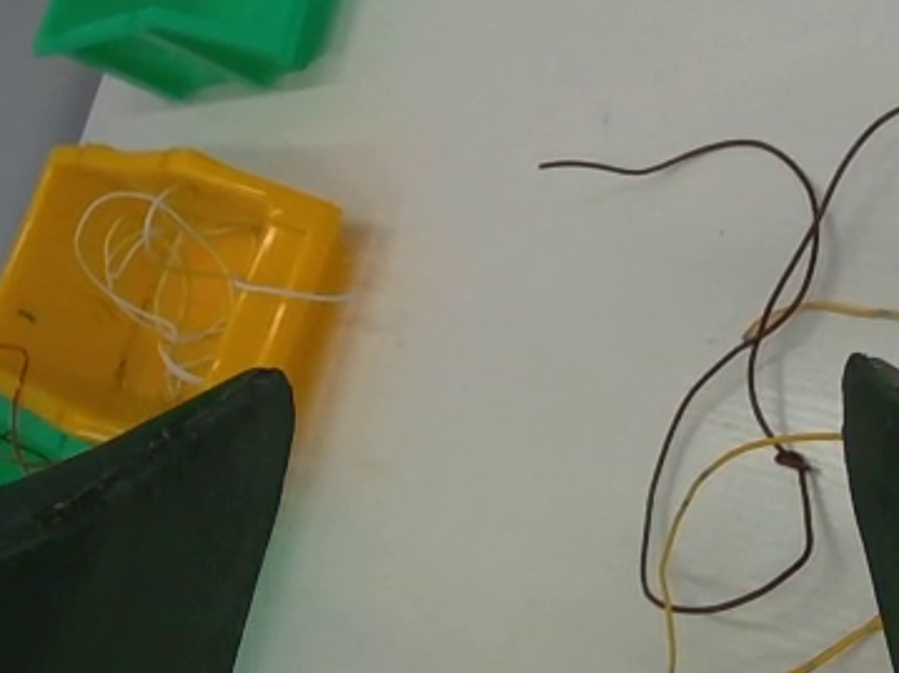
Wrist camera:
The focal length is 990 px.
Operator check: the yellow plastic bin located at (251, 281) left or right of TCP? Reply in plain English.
For the yellow plastic bin, it's left.
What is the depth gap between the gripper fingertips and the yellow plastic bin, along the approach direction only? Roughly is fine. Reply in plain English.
0.17 m in the pointing direction.
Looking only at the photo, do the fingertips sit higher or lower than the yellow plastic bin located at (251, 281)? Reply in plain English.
The fingertips are lower in the photo.
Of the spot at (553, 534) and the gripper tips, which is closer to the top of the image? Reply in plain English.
The gripper tips are closer to the top edge than the spot at (553, 534).
